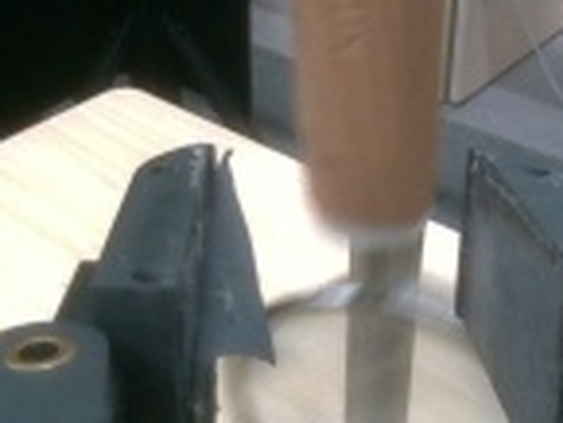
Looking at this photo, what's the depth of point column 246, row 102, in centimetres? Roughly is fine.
About 181 cm

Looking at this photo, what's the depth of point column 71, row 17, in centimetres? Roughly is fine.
About 139 cm

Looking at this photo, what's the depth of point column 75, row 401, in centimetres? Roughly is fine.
About 6 cm

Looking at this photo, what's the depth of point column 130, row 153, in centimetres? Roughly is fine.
About 66 cm

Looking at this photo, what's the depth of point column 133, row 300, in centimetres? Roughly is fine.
About 7 cm

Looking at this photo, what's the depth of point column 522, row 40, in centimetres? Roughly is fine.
About 223 cm

